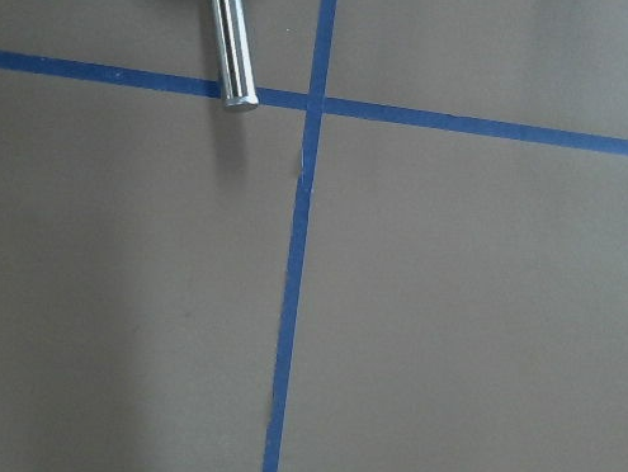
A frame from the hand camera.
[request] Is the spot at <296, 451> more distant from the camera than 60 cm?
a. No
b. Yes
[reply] a
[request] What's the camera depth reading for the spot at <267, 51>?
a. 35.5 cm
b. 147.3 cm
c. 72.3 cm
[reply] a
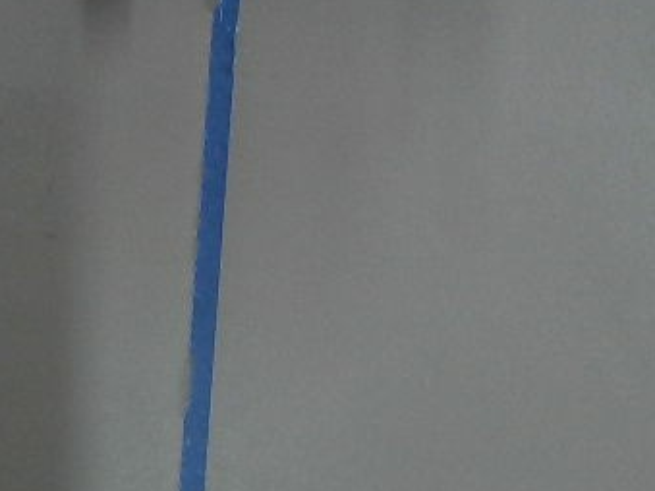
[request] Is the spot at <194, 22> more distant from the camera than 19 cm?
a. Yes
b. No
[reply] a
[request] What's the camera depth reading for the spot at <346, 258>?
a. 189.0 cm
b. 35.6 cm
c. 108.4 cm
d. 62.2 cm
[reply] b
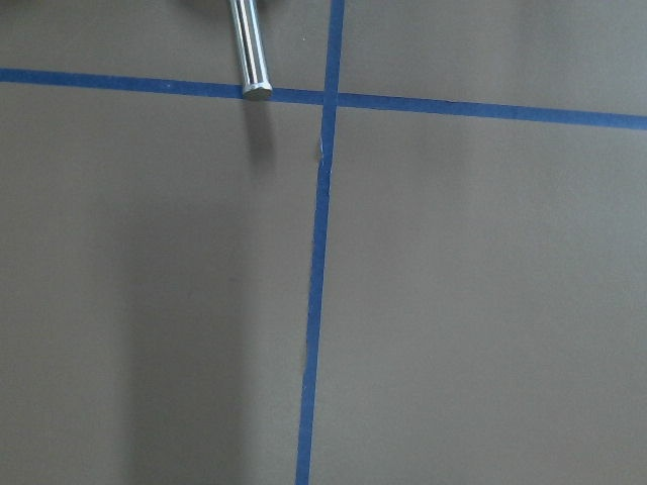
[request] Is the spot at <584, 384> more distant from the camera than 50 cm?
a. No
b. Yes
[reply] a
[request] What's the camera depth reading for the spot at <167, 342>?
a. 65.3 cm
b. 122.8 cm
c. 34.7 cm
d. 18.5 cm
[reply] c
